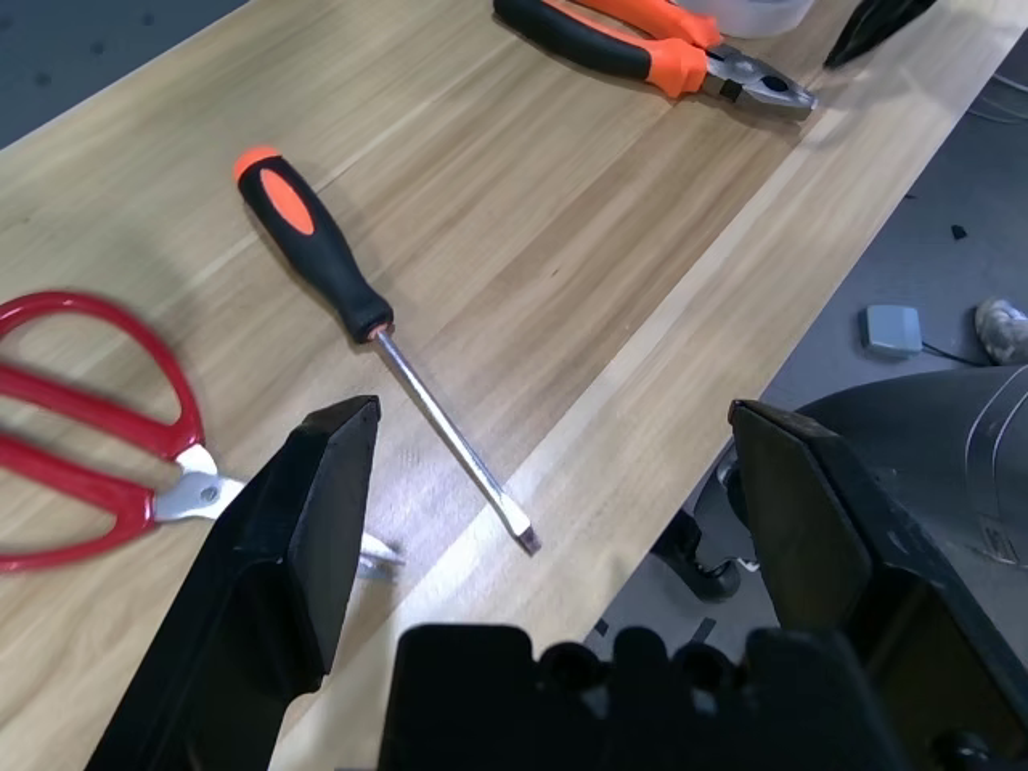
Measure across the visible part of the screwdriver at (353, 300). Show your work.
Real span ≈ 17.8 cm
Opposite edges: (247, 151), (533, 553)
Span in the image = √((533 - 247)² + (553 - 151)²) = 493 px
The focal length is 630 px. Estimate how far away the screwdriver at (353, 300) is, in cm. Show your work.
Distance = focal length · real span / span in the image = 630 · 17.8 / 493 = 22.7 cm
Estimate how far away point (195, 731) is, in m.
0.064
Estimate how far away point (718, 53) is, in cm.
28.9
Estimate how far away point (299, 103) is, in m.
0.273
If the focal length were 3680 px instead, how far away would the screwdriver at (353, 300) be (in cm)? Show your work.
Distance = focal length · real span / span in the image = 3680 · 17.8 / 493 = 132.9 cm
